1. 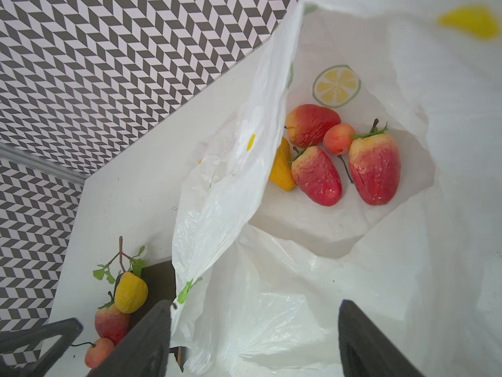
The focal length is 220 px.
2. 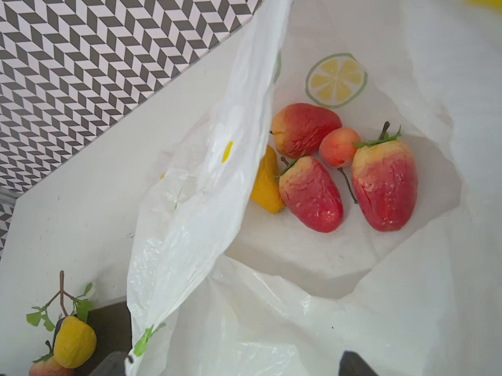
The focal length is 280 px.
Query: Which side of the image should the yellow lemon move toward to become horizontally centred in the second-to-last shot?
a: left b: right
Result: b
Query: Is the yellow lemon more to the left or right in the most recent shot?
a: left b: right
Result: a
